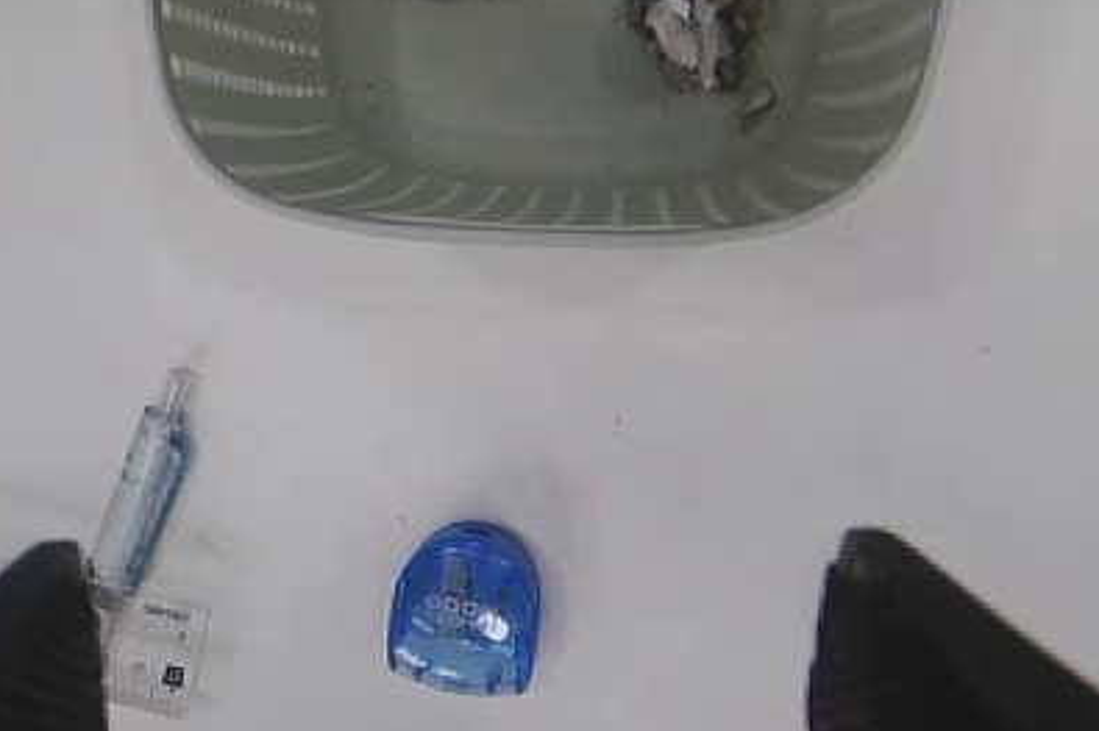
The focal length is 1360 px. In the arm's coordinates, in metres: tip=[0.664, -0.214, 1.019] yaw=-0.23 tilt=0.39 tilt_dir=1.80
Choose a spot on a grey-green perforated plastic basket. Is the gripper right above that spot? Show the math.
Grey-green perforated plastic basket: at (190, 12)
Spot straight below the gripper: (592, 318)
Gap right in the picture ≈ -0.080 m
Gap up in the picture ≈ 0.070 m
Picture right, in the arm's axes = (cos(yaw), sin(yaw)) = (cos(-0.23), sin(-0.23)) = (0.974, -0.228)
Picture up, in the arm's axes = (-sin(yaw), cos(yaw)) = (0.228, 0.974)
Move = gap right × picture right + gap up × picture up = -0.080 × (0.974, -0.228) + 0.070 × (0.228, 0.974) = (-0.062, 0.086) m
Goal = tip + move = (0.664, -0.214) + (-0.062, 0.086) = (0.602, -0.128) m
Distance to move = √((-0.062)² + 0.086²) = 0.106 m
Lined up (within 0.02 m)? 0.106 ≥ 0.02, so no
